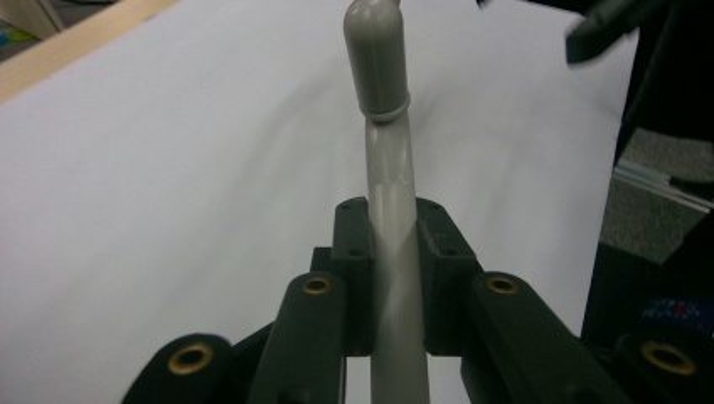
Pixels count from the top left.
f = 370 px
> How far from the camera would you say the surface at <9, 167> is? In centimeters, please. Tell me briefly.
Approximately 28.9 cm.
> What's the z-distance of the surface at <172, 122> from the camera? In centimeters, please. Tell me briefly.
32.4 cm.
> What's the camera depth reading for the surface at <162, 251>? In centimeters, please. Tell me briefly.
Close to 25.3 cm.
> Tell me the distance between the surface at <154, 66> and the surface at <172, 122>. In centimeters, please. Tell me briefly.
Approximately 8.8 cm.
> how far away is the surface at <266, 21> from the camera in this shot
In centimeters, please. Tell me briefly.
About 41.8 cm.
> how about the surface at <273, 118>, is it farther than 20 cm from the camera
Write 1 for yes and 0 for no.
1
